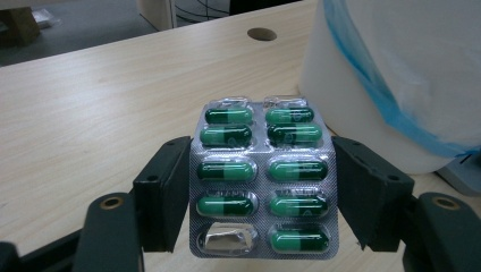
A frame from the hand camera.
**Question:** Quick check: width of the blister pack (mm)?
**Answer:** 55

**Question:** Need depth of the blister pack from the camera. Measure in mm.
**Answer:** 92

